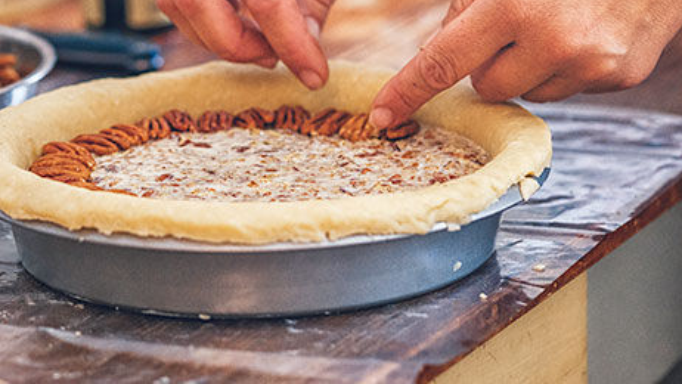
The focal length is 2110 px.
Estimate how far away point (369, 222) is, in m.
0.821
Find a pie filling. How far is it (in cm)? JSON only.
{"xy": [260, 155], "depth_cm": 95.6}
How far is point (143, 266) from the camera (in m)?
0.842
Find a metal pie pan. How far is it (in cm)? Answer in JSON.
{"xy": [251, 266], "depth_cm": 83.2}
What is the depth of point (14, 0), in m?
1.436
